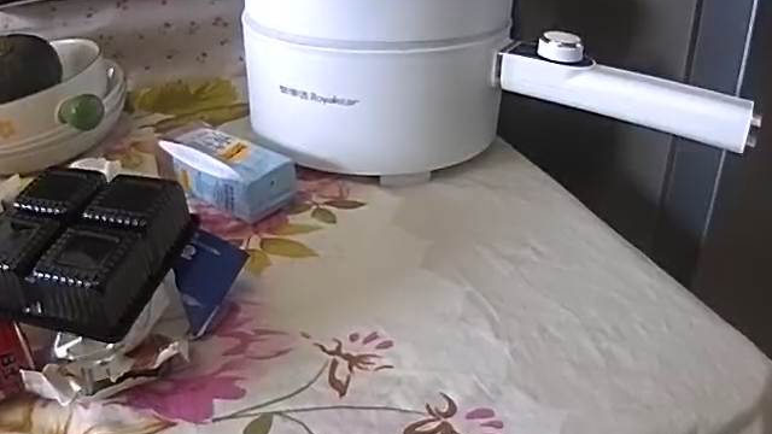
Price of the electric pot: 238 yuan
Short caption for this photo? Cluttered table with a floral cloth
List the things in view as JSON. ["white electric pot", "black plastic tray", "blue and white tissue pack or carton", "dark blue packet or card", "white bowls", "dark round object", "crumpled wrappers", "floral tablecloth", "table"]
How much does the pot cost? The pot costs 238 yuan.
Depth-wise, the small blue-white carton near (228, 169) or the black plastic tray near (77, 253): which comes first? The black plastic tray.
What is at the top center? It is a white Royalstar electric cooking pot with a long handle.
